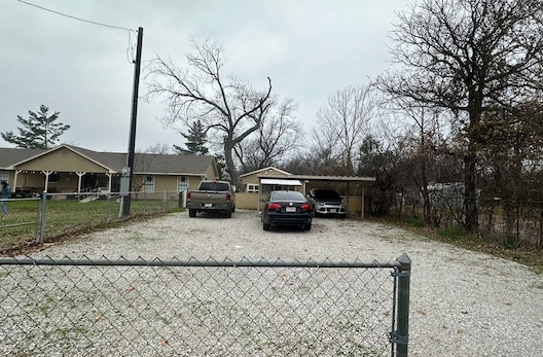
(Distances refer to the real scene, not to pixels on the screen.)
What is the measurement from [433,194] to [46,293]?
12561mm

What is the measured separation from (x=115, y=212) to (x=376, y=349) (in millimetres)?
13291

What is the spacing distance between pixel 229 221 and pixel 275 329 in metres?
10.2

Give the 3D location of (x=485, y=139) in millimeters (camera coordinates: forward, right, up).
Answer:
(10175, 6765, 1246)

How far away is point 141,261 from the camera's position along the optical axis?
2.04 m

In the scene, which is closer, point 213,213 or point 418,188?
point 418,188

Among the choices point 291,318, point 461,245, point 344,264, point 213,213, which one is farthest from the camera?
point 213,213

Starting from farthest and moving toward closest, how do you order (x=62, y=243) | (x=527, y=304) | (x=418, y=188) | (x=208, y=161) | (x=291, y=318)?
(x=208, y=161) > (x=418, y=188) > (x=62, y=243) > (x=527, y=304) > (x=291, y=318)

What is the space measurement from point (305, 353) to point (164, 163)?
2782 cm

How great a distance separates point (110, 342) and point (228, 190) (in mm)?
11997

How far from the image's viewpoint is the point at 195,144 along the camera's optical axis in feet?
155

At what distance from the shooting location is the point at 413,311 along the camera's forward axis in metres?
4.19

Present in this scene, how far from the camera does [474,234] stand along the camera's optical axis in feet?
34.1

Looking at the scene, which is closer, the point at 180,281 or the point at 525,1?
the point at 180,281

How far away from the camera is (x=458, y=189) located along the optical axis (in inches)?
439

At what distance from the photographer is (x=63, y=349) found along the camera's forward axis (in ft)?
9.01

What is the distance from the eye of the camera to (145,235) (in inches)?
351

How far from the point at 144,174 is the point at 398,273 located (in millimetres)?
27875

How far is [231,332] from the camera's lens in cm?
327

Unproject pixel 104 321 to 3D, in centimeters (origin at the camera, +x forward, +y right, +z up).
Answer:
(335, -189, -161)

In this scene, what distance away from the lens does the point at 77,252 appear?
21.0 ft

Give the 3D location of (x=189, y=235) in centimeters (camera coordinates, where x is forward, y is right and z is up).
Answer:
(937, -258, -176)

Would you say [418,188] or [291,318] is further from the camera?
[418,188]
